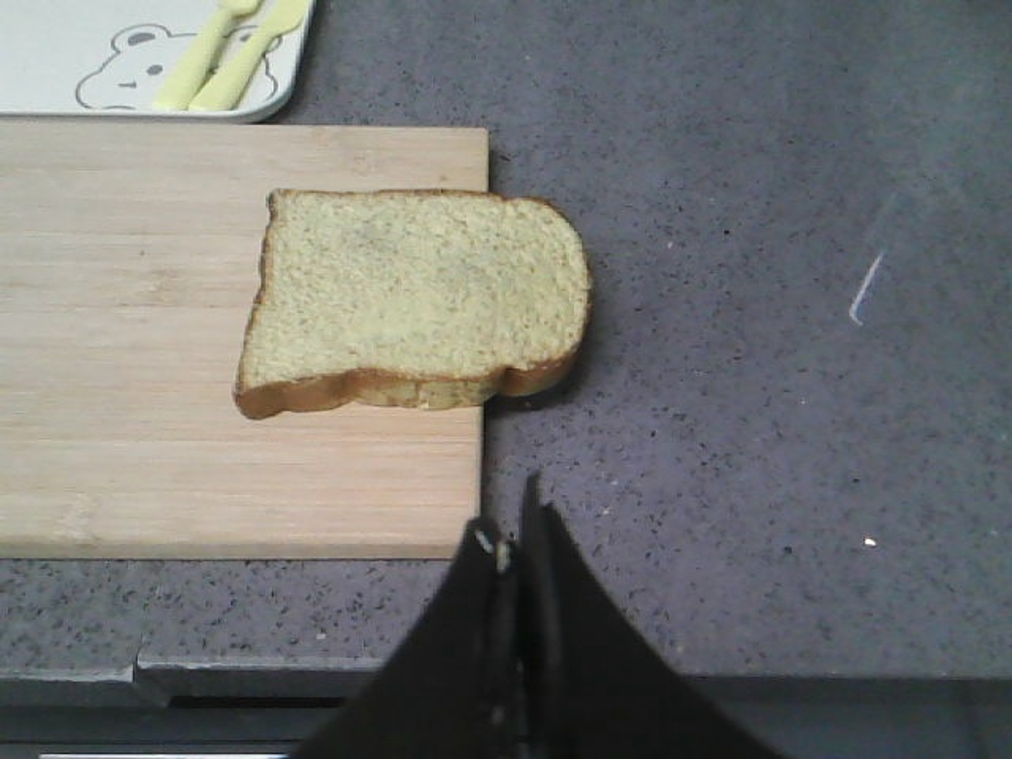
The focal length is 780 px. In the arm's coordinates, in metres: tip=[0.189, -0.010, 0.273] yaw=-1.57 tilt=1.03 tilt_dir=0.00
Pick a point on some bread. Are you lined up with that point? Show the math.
Bread: pixel (413, 302)
Going straight down, the gripper lands: below the picture
Gap right in the picture ≈ -0.041 m
Gap up in the picture ≈ 0.172 m
Picture right, in the arm's axes = (cos(yaw), sin(yaw)) = (cos(-1.57), sin(-1.57)) = (0.001, -1.000)
Picture up, in the arm's axes = (-sin(yaw), cos(yaw)) = (1.000, 0.001)
Move = gap right × picture right + gap up × picture up = -0.041 × (0.001, -1.000) + 0.172 × (1.000, 0.001) = (0.172, 0.041) m
Target = tip + move = (0.189, -0.010) + (0.172, 0.041) = (0.361, 0.031) m
Distance to move = √(0.172² + 0.041²) = 0.177 m
Lined up (within 0.02 m)? 0.177 ≥ 0.02, so no
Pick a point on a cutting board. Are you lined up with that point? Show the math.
Cutting board: pixel (190, 332)
Going straight down, the gripper lands: below the picture
Gap right in the picture ≈ -0.137 m
Gap up in the picture ≈ 0.169 m
Picture right, in the arm's axes = (cos(yaw), sin(yaw)) = (cos(-1.57), sin(-1.57)) = (0.001, -1.000)
Picture up, in the arm's axes = (-sin(yaw), cos(yaw)) = (1.000, 0.001)
Move = gap right × picture right + gap up × picture up = -0.137 × (0.001, -1.000) + 0.169 × (1.000, 0.001) = (0.169, 0.137) m
Target = tip + move = (0.189, -0.010) + (0.169, 0.137) = (0.358, 0.127) m
Distance to move = √(0.169² + 0.137²) = 0.218 m
Lined up (within 0.02 m)? 0.218 ≥ 0.02, so no
